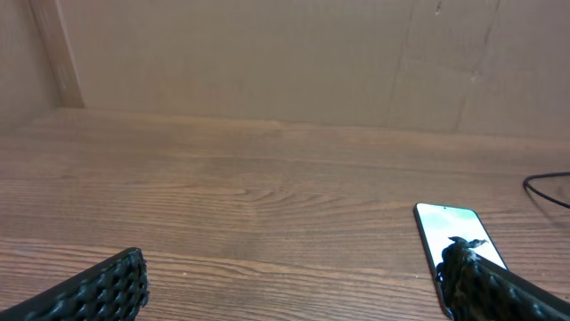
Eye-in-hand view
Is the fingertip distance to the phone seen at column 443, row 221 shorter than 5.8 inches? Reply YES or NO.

NO.

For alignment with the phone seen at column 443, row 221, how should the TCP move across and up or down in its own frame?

Right 7.6 inches and down 5.9 inches.

